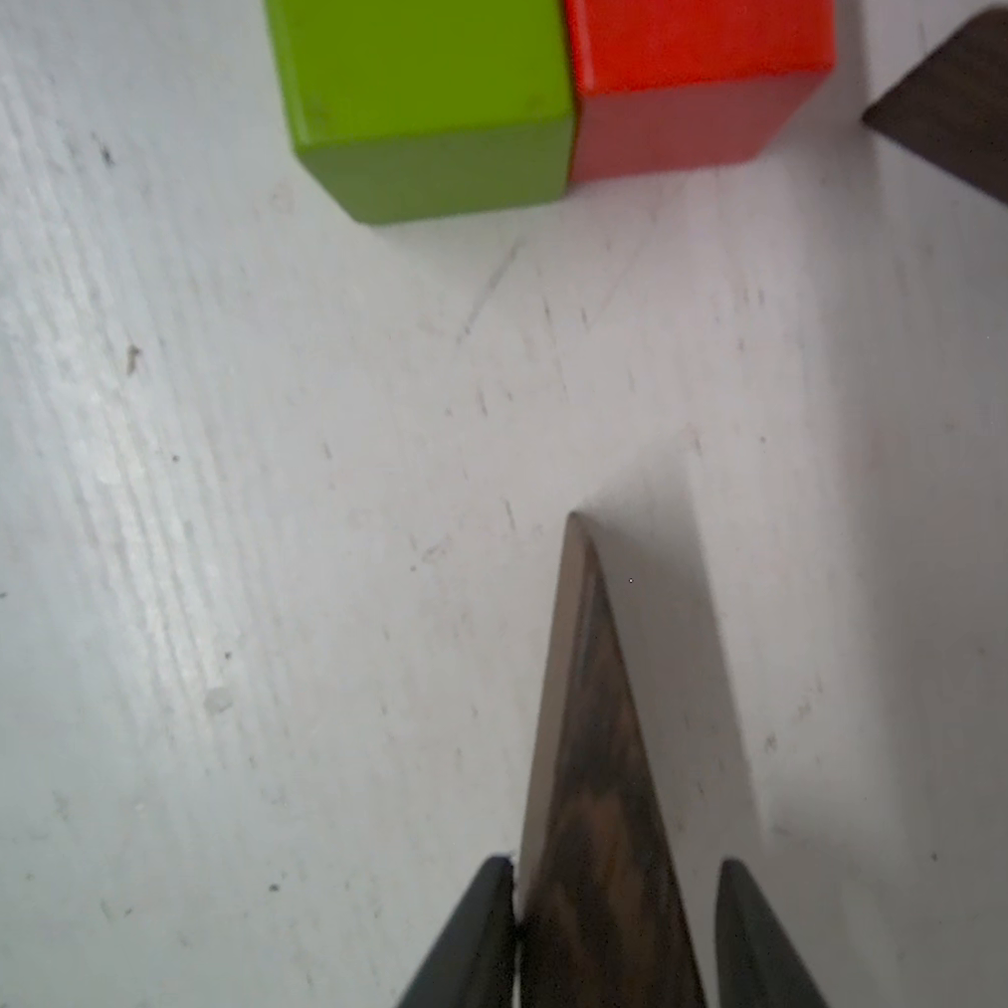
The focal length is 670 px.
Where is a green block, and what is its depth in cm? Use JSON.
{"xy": [416, 23], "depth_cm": 7.2}
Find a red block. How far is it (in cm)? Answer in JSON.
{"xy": [695, 7], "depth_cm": 7.4}
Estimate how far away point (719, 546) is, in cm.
11.3
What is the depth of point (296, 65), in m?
0.071
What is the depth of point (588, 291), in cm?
10.4
